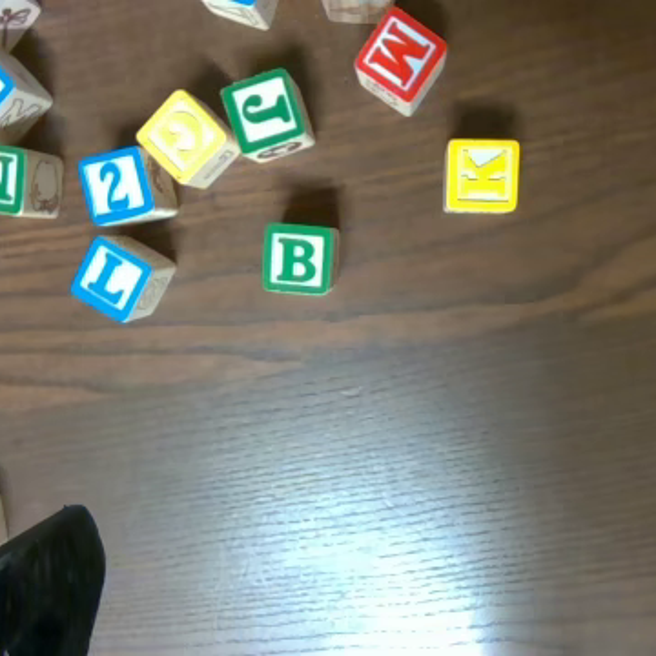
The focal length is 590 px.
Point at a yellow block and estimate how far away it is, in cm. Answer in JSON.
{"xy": [483, 161], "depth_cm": 25.4}
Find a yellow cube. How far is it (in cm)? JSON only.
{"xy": [188, 139], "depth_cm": 25.9}
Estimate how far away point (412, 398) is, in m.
0.303
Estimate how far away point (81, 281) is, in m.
0.270
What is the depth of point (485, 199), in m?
0.257
